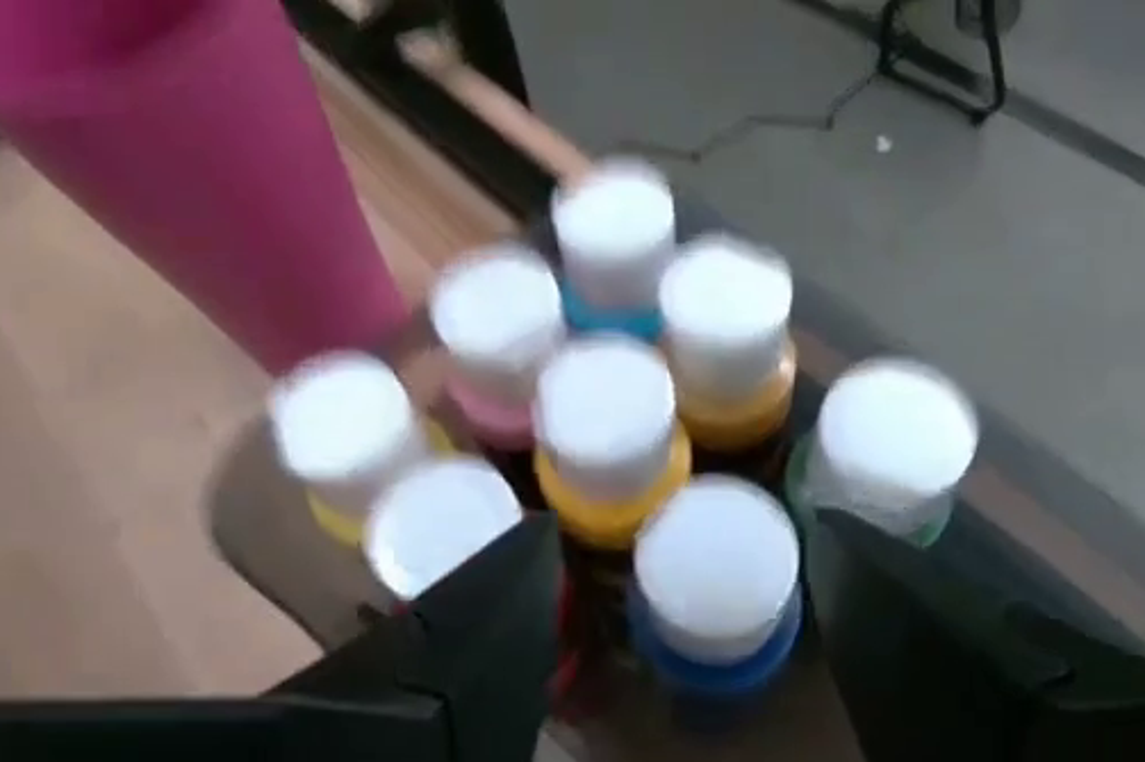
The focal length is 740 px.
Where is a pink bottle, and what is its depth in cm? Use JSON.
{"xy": [149, 98], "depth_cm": 16.3}
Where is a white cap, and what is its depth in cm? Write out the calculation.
Pixel: (715, 558)
Edge pixels: (660, 512), (774, 626)
Apparent span = √((774 - 660)² + (626 - 512)²) = 161 px
True span ≈ 2.6 cm
Depth = focal length · true span / apparent span = 740 · 2.6 / 161 = 12.0 cm
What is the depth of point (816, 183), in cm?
149.3
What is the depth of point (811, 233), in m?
1.424
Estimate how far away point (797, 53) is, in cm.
170.4
